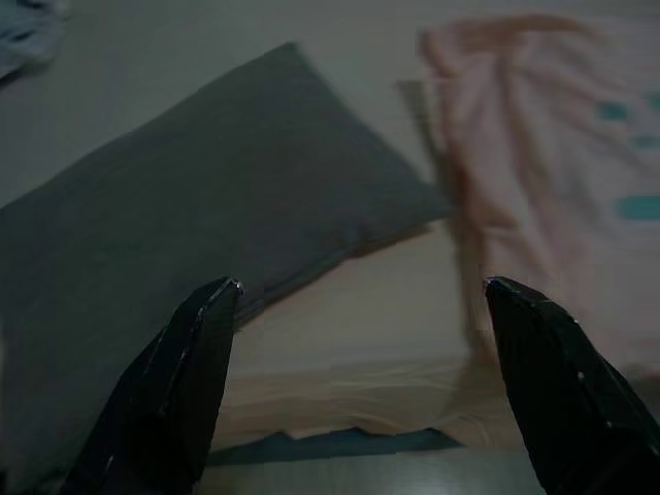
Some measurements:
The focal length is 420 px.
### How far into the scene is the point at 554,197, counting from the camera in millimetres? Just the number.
357

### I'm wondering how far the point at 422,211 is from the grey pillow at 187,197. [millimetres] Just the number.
213

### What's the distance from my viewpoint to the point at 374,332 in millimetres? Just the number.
388

